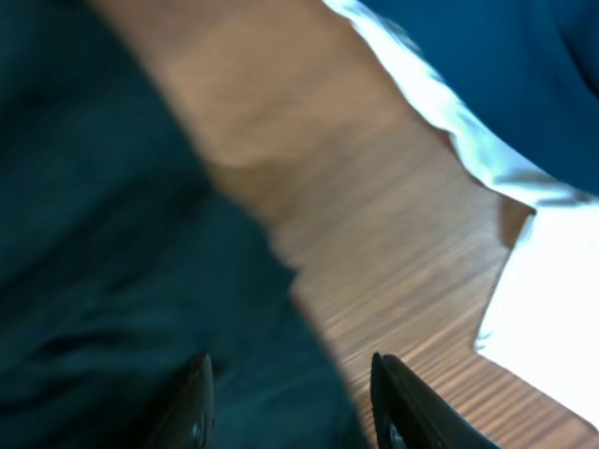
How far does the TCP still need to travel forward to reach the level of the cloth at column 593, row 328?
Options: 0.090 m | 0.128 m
0.128 m
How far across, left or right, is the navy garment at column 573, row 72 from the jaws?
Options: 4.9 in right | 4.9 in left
4.9 in right
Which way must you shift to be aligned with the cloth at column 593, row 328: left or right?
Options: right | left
right
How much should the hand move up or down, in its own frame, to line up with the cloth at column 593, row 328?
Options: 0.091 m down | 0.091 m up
0.091 m down
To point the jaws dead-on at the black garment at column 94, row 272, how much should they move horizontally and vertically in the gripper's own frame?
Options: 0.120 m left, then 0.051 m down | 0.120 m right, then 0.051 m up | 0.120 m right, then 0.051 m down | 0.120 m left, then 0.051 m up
0.120 m left, then 0.051 m down
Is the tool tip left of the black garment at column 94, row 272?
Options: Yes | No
No
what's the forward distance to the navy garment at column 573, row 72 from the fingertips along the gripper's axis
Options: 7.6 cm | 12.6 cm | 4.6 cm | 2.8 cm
12.6 cm
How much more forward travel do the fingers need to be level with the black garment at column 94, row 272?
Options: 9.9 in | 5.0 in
5.0 in
